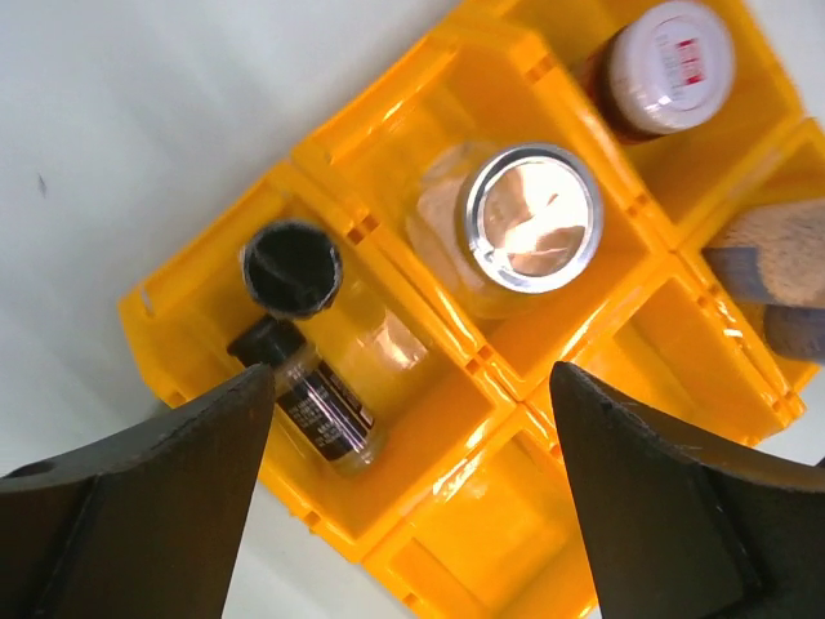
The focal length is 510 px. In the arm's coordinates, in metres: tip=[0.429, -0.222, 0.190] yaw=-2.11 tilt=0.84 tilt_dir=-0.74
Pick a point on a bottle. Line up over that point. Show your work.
Bottle: at (316, 400)
Spot straight below the gripper: (355, 323)
Offset right in the image ≈ -0.027 m
Offset up in the image ≈ -0.039 m
Image right, in the arm's axes = (cos(yaw), sin(yaw)) = (cos(-2.11), sin(-2.11)) = (-0.513, -0.858)
Image up, in the arm's axes = (-sin(yaw), cos(yaw)) = (0.858, -0.513)
Move = offset right × image right + offset up × image up = -0.027 × (-0.513, -0.858) + (-0.039) × (0.858, -0.513) = (-0.020, 0.043) m
Target = tip + move = (0.429, -0.222) + (-0.020, 0.043) = (0.409, -0.179) m
Distance to move = √((-0.020)² + 0.043²) = 0.047 m
Lined up before moving (within 0.02 m)? 0.047 ≥ 0.02, so no
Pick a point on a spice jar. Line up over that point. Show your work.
Spice jar: at (505, 222)
Spot straight below the gripper: (355, 323)
Offset right in the image ≈ 0.059 m
Offset up in the image ≈ 0.053 m
Image right, in the arm's axes = (cos(yaw), sin(yaw)) = (cos(-2.11), sin(-2.11)) = (-0.513, -0.858)
Image up, in the arm's axes = (-sin(yaw), cos(yaw)) = (0.858, -0.513)
Move = offset right × image right + offset up × image up = 0.059 × (-0.513, -0.858) + 0.053 × (0.858, -0.513) = (0.015, -0.078) m
Target = tip + move = (0.429, -0.222) + (0.015, -0.078) = (0.444, -0.300) m
Distance to move = √(0.015² + (-0.078)²) = 0.079 m
Lined up before moving (within 0.02 m)? 0.079 ≥ 0.02, so no
